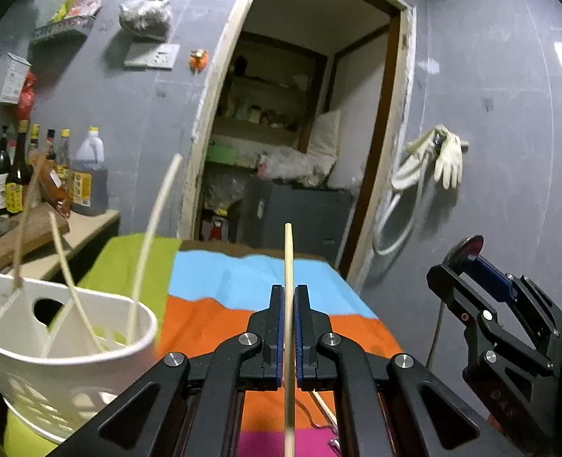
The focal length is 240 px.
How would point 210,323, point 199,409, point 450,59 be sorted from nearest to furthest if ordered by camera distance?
1. point 199,409
2. point 210,323
3. point 450,59

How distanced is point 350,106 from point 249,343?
1705 mm

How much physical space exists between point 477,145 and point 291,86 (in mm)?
1707

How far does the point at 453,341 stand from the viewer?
57.8 centimetres

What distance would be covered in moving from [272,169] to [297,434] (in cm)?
121.6

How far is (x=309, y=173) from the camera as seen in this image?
126.2 centimetres

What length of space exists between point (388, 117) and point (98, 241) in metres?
1.165

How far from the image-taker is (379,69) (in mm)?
1131

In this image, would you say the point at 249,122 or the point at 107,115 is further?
the point at 249,122

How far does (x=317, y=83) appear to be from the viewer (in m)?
1.809

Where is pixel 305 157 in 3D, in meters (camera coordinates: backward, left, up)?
(-1.309, -0.140, 0.404)

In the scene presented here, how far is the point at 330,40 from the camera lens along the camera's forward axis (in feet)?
5.313

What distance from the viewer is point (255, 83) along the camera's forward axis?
1753 mm

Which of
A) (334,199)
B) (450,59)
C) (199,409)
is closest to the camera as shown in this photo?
(199,409)

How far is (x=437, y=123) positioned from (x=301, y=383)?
1.038m

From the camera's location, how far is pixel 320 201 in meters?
1.243

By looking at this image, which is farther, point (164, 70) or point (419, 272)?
point (419, 272)

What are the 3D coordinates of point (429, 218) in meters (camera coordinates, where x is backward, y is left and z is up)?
(-0.780, -0.565, 0.039)

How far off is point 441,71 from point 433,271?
1081mm

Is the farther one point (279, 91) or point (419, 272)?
point (279, 91)

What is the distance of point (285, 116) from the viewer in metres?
1.938

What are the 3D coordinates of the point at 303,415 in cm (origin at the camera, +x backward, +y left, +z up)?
(-18.4, -2.1, -18.8)

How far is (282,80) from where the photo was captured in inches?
71.82
